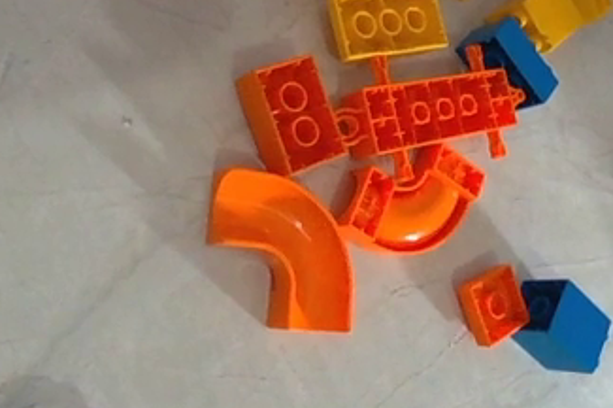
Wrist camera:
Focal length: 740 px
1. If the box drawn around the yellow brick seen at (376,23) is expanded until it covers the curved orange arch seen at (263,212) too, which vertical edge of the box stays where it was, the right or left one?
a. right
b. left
a
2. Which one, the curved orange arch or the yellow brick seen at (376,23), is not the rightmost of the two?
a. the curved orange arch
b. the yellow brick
a
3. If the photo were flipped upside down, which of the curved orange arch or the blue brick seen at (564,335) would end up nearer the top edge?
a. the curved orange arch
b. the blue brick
b
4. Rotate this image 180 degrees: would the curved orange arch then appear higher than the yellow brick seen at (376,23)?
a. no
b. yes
b
